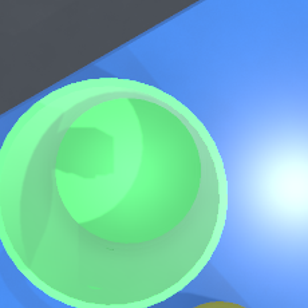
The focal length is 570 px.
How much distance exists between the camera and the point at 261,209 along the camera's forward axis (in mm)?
325

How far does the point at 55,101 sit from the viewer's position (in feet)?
0.701

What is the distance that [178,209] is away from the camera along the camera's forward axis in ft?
1.057

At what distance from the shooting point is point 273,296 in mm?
328
